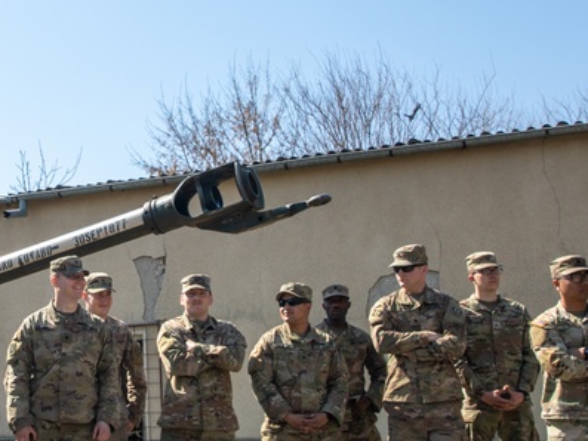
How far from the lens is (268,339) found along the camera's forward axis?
913cm

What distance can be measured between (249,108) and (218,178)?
22579mm

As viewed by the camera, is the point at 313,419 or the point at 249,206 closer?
the point at 249,206

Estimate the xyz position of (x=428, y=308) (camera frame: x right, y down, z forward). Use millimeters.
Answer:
(1038, 686, 8828)

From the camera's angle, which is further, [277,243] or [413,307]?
[277,243]

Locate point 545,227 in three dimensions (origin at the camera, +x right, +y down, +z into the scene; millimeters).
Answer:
(3290, 73, 15042)

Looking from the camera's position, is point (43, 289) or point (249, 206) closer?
point (249, 206)

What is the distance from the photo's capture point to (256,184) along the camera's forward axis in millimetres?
7504

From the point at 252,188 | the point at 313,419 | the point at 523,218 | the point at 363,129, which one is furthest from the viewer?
the point at 363,129

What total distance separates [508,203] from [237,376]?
4521 mm

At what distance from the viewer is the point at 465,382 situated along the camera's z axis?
31.2ft

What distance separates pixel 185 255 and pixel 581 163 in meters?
5.82

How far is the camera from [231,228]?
7.27 m

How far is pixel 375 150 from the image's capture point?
51.3 ft

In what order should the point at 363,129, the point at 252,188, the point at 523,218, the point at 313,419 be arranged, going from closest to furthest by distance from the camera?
1. the point at 252,188
2. the point at 313,419
3. the point at 523,218
4. the point at 363,129

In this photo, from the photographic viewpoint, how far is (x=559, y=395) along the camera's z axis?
7941mm

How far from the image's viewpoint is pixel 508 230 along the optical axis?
15.2 m

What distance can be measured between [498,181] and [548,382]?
25.1ft

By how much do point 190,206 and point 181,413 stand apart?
2.00m

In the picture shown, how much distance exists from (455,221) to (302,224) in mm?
2193

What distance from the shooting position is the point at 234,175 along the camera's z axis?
7339 mm

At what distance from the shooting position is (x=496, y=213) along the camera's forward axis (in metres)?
15.3

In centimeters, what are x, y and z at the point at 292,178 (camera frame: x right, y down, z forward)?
(-4, -64, 1643)
